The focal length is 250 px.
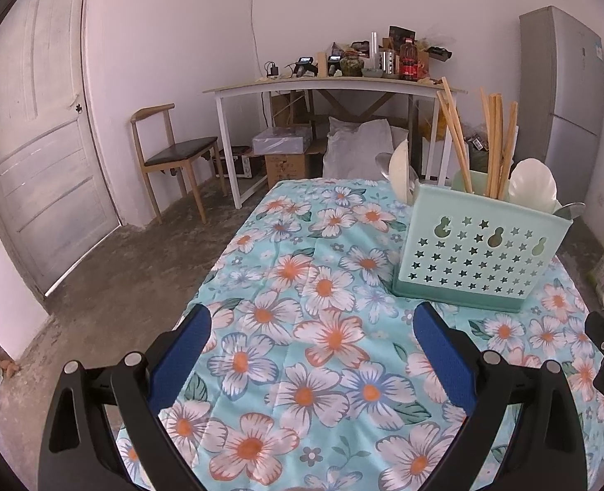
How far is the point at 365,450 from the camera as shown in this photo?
0.470 feet

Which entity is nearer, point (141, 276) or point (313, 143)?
point (141, 276)

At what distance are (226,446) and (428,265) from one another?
25.6 centimetres

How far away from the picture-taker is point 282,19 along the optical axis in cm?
165.0

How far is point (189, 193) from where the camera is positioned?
1.702 m

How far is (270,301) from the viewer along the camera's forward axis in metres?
0.258

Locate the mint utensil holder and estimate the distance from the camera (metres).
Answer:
(481, 251), 0.205 metres

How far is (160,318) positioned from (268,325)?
32.15 inches

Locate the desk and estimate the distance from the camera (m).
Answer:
(311, 387), 0.192 m

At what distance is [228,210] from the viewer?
1.470 m

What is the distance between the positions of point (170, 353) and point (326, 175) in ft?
4.756

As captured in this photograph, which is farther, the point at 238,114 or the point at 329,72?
the point at 238,114

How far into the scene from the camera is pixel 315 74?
1.290 m

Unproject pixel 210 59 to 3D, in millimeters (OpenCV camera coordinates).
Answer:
(-740, -1448, 1503)

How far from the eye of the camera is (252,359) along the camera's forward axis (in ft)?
0.695

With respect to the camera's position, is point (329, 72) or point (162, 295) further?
point (329, 72)

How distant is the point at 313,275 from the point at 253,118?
2.267m

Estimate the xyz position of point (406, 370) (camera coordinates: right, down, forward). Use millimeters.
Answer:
(92, 113, 193)

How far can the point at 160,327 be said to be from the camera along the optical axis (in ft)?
2.650

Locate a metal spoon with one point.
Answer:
(569, 210)
